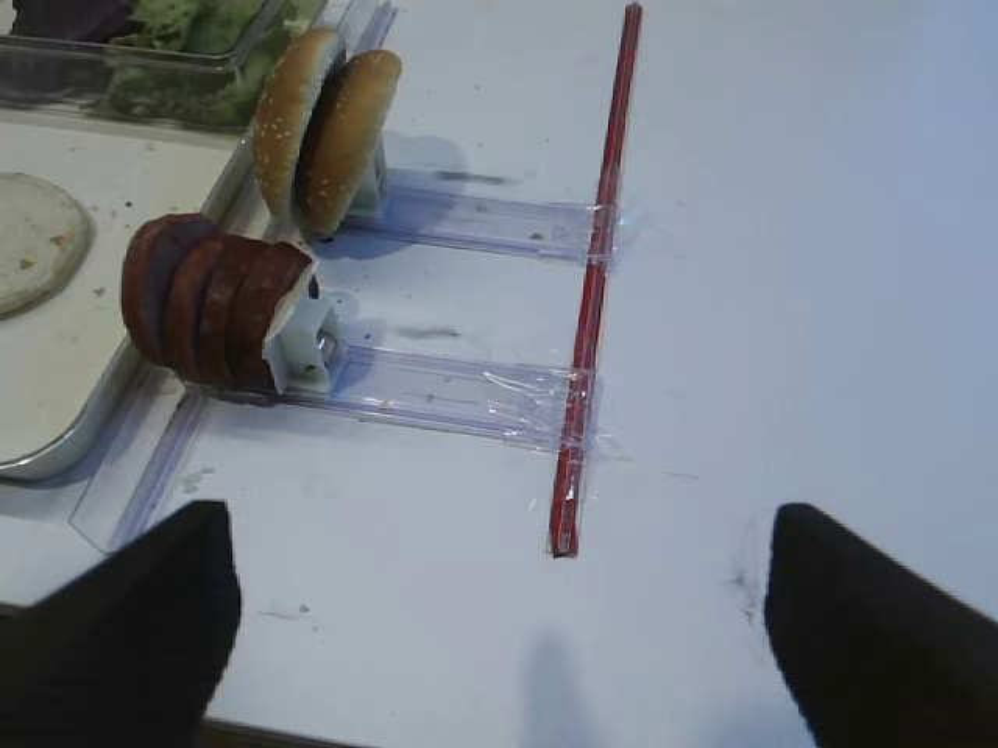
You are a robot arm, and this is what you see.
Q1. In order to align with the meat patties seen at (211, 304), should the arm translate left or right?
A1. Left

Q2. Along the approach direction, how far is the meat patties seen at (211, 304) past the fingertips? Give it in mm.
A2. 180 mm

